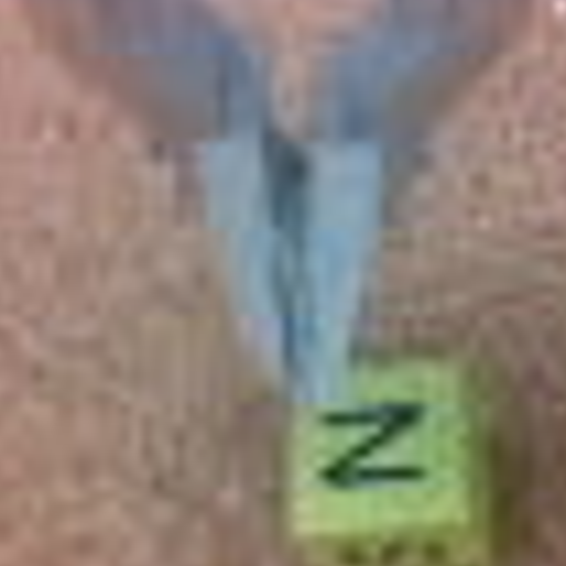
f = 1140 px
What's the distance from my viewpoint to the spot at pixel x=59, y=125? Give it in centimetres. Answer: 32.3 centimeters
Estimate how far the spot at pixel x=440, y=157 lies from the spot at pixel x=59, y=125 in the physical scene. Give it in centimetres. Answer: 11.0 centimeters
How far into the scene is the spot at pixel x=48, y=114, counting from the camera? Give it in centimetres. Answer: 32.6 centimeters
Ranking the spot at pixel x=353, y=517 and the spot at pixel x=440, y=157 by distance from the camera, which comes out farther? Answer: The spot at pixel x=440, y=157
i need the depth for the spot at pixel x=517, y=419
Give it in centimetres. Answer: 24.2 centimeters
